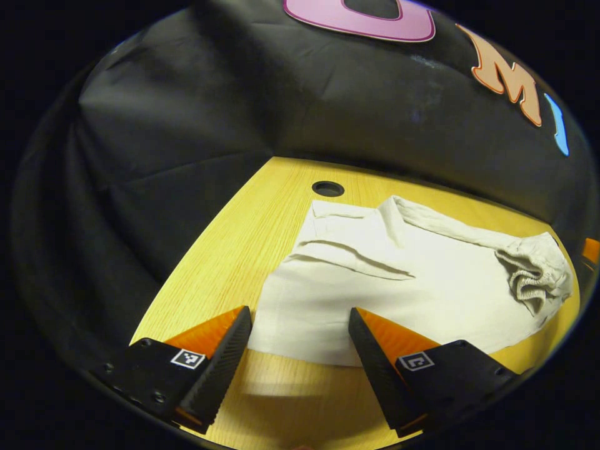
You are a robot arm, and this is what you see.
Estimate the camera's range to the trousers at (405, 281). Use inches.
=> About 7.0 in
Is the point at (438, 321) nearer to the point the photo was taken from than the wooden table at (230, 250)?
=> Yes
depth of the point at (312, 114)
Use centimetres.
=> About 30.7 cm
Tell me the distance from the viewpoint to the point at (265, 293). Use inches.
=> About 6.6 in
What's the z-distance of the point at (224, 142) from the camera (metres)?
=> About 0.348 m
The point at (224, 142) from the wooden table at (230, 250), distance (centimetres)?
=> About 27.0 cm
